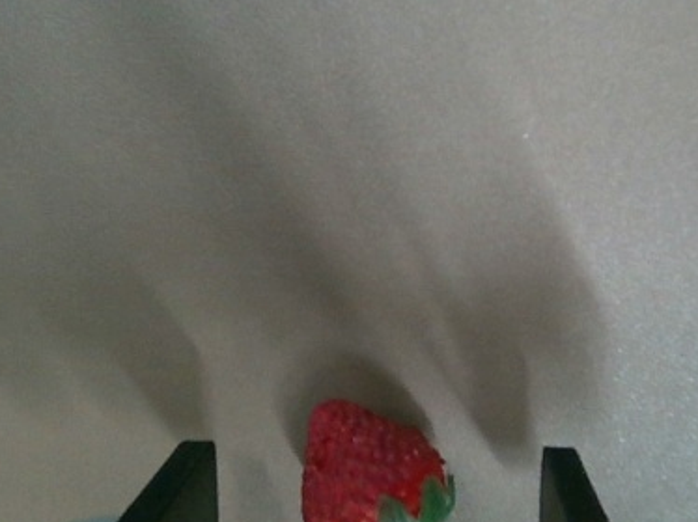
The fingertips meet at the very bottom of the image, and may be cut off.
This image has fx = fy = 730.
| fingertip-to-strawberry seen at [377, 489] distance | 2.3 centimeters |
